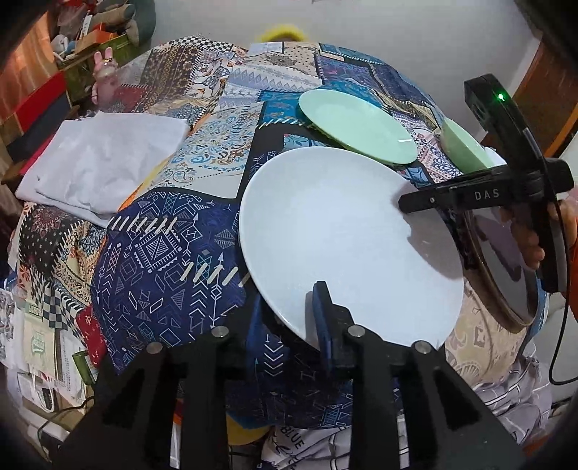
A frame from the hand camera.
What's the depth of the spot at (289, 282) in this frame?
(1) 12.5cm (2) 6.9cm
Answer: 1
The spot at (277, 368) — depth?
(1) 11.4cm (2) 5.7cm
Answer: 1
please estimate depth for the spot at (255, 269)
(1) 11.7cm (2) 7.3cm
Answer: 1
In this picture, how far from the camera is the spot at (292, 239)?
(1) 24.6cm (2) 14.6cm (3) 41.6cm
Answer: 2
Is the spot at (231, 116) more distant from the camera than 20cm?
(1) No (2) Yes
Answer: 2
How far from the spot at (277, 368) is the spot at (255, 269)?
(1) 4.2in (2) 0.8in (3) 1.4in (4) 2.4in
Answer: 4
